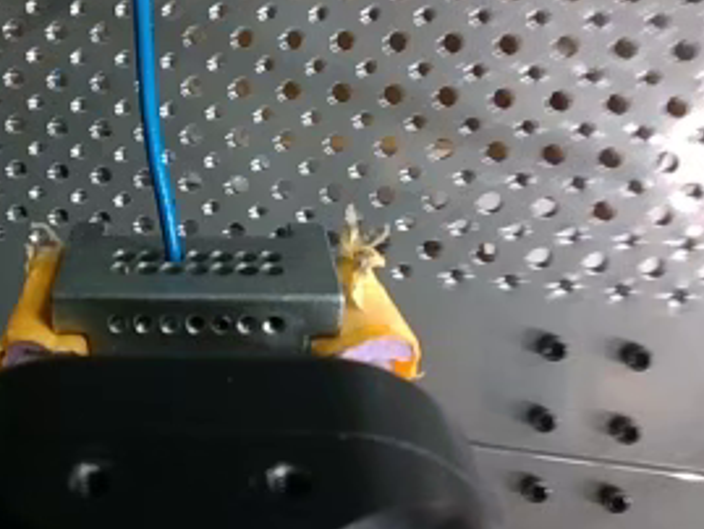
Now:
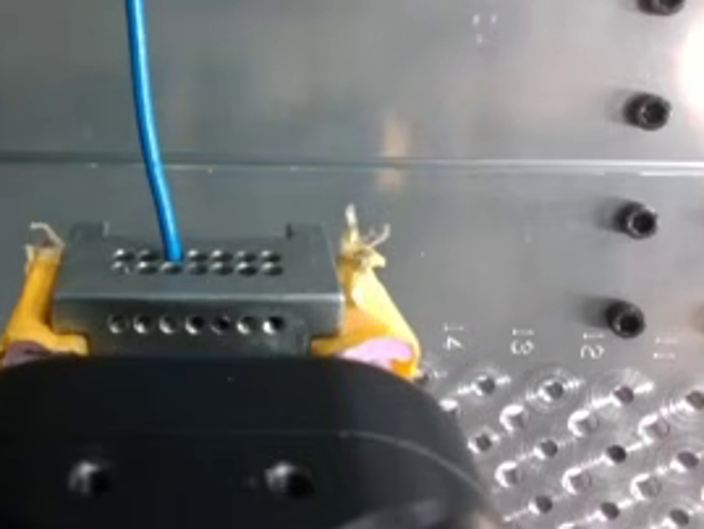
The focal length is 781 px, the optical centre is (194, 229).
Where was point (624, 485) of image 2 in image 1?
out of view
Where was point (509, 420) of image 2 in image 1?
out of view
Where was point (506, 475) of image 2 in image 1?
out of view
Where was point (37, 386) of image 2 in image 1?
on the gripper
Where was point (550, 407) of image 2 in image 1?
out of view
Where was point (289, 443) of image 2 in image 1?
on the gripper
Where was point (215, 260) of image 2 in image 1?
on the gripper
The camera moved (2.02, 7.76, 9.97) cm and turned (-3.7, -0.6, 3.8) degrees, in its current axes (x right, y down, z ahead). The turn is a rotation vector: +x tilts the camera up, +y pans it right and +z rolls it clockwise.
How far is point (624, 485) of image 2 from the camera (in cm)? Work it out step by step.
Same point in image 1: out of view, so can't triangulate
Depth by eye ≈ 24.9 cm
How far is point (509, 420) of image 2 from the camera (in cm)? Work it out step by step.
Same point in image 1: out of view, so can't triangulate
Depth by eye ≈ 25.2 cm
